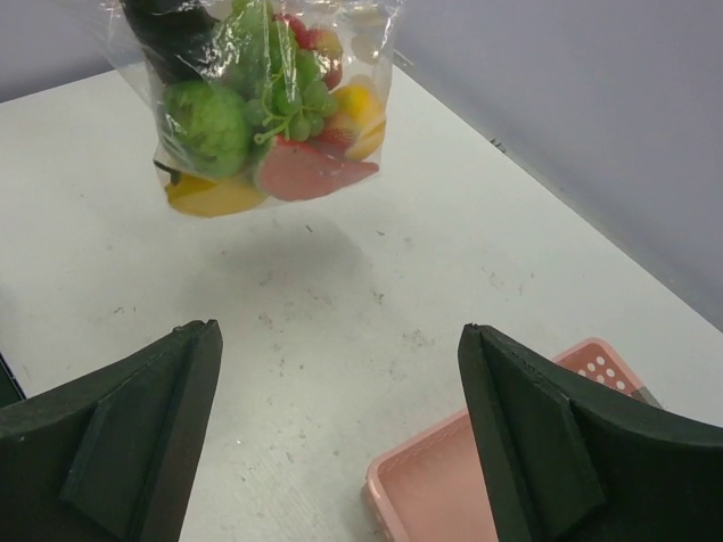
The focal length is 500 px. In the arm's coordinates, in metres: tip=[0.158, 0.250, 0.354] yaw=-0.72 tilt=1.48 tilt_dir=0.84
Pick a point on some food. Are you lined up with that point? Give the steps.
Food: at (300, 174)
Going straight down, the gripper lands at: (276, 513)
Offset right in the picture ≈ -0.009 m, after correcting for the viewing angle (in raw pixels, the point is right of the landing spot)
Offset up in the picture ≈ 0.239 m
Picture right, in the arm's axes = (cos(yaw), sin(yaw)) = (cos(-0.72), sin(-0.72)) = (0.752, -0.659)
Picture up, in the arm's axes = (-sin(yaw), cos(yaw)) = (0.659, 0.752)
Move = offset right · picture right + offset up · picture up = -0.009 · (0.752, -0.659) + 0.239 · (0.659, 0.752) = (0.151, 0.186) m
New position = tip + move = (0.158, 0.250) + (0.151, 0.186) = (0.309, 0.436) m
Distance to move = √(0.151² + 0.186²) = 0.240 m
Lined up (within 0.02 m)? 0.240 ≥ 0.02, so no
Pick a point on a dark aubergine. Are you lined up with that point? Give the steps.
Dark aubergine: at (172, 23)
Going straight down, the gripper lands at: (276, 513)
Offset right in the picture ≈ -0.102 m
Offset up in the picture ≈ 0.238 m
Picture right, in the arm's axes = (cos(yaw), sin(yaw)) = (cos(-0.72), sin(-0.72)) = (0.752, -0.659)
Picture up, in the arm's axes = (-sin(yaw), cos(yaw)) = (0.659, 0.752)
Move = offset right · picture right + offset up · picture up = -0.102 · (0.752, -0.659) + 0.238 · (0.659, 0.752) = (0.080, 0.246) m
New position = tip + move = (0.158, 0.250) + (0.080, 0.246) = (0.238, 0.496) m
Distance to move = √(0.080² + 0.246²) = 0.259 m
Lined up (within 0.02 m)? 0.259 ≥ 0.02, so no
